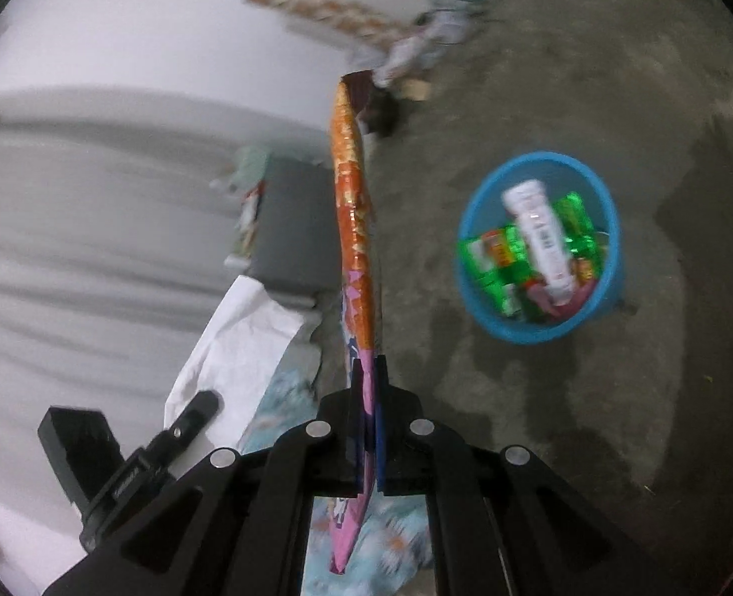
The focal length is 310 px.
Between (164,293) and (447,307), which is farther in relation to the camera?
(164,293)

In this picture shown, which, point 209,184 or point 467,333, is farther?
point 209,184

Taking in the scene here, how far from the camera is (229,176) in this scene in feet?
3.984

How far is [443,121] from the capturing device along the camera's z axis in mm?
844

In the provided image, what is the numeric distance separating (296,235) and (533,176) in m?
1.010

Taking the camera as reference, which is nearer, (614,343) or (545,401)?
(614,343)

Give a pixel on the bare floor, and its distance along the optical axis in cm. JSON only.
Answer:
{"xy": [545, 88], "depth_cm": 50.4}

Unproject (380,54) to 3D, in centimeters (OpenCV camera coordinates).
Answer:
(6.3, -109.2, 107.4)

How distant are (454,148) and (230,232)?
110.1 centimetres

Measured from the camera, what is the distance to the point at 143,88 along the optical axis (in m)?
0.794

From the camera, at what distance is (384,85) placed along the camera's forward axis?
1.009 metres

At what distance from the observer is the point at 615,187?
37.7 cm

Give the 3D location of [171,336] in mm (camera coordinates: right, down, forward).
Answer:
(-807, 163, 1093)

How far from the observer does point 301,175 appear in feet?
4.104

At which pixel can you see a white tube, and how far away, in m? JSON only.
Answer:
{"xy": [537, 228], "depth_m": 0.303}

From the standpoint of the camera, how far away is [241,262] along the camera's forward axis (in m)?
1.193

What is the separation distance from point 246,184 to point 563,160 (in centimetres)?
123.6

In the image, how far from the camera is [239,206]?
137.5 cm

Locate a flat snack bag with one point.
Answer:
[352, 203]

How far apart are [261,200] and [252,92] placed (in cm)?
49.3
